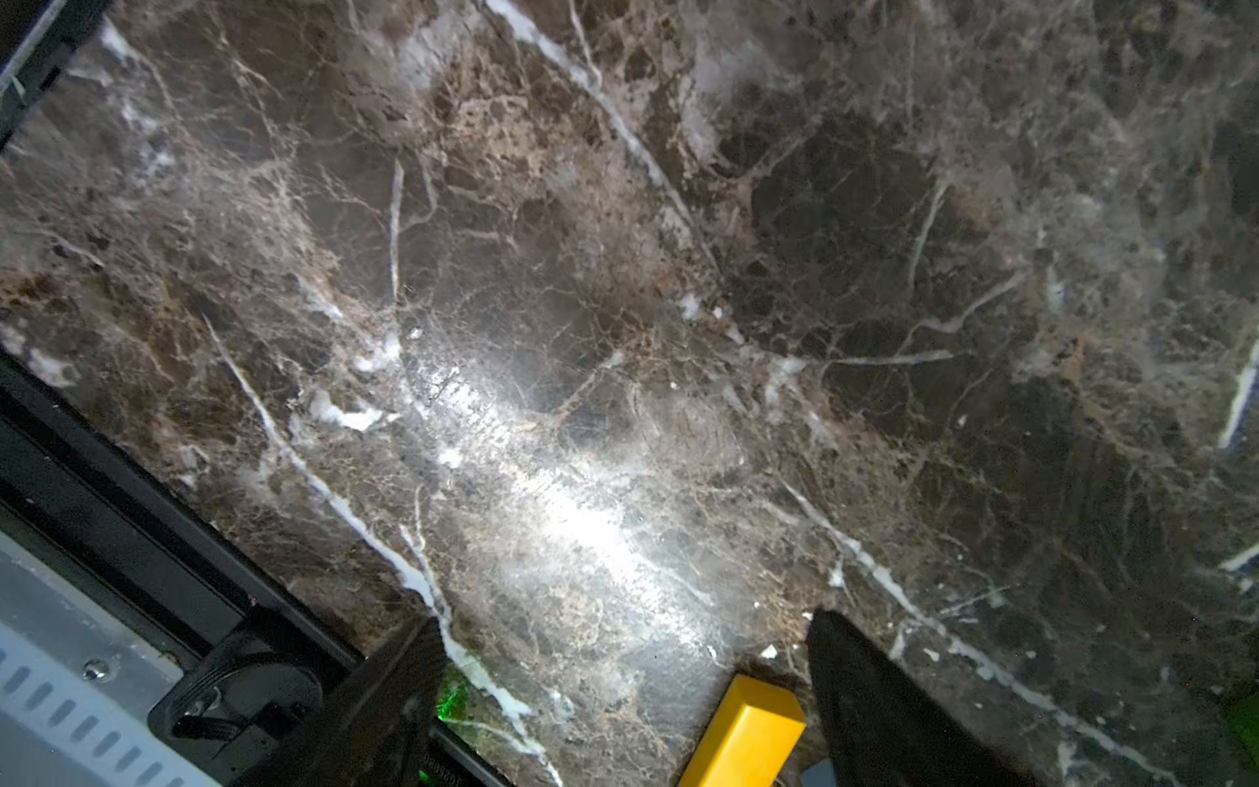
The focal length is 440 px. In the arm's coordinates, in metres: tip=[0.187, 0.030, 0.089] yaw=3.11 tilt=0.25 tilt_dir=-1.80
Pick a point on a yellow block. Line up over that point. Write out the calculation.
Yellow block: at (754, 733)
Where the gripper would land: (609, 474)
Error right in the picture: about 0.058 m
Error up in the picture: about -0.103 m
Picture right, in the arm's axes = (cos(yaw), sin(yaw)) = (cos(3.11), sin(3.11)) = (-1.000, 0.032)
Picture up, in the arm's axes = (-sin(yaw), cos(yaw)) = (-0.032, -1.000)
Move = error right * picture right + error up * picture up = 0.058 * (-1.000, 0.032) + (-0.103) * (-0.032, -1.000) = (-0.055, 0.105) m
New position = tip + move = (0.187, 0.030) + (-0.055, 0.105) = (0.132, 0.135) m
Length of the move = sqrt((-0.055)^2 + 0.105^2) = 0.119 m
Lined up to begin with (within 0.02 m)? 0.119 >= 0.02, so no
